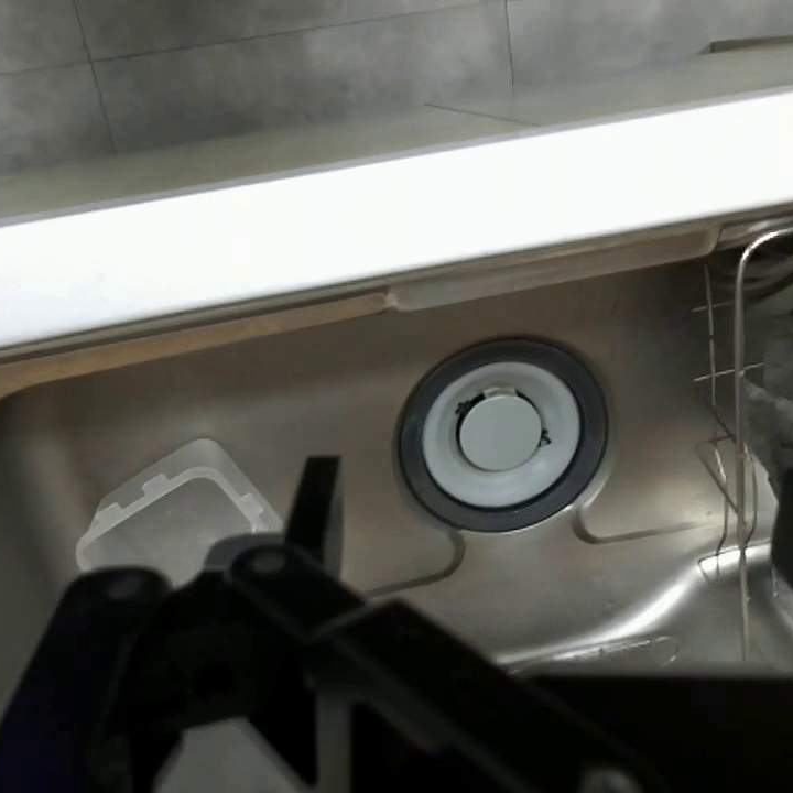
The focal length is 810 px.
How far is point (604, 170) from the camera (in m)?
0.422
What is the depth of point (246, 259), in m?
0.411
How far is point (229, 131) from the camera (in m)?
1.246
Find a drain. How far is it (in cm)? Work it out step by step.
Pixel: (503, 411)
Opposite edges: (398, 435), (605, 435)
Size in pixels = 605 - 398 = 207 px
Physical size ≈ 19.1 cm
Distance from the camera = focal length × physical size / size in pixels = 810 × 19.1 / 207 = 74.7 cm
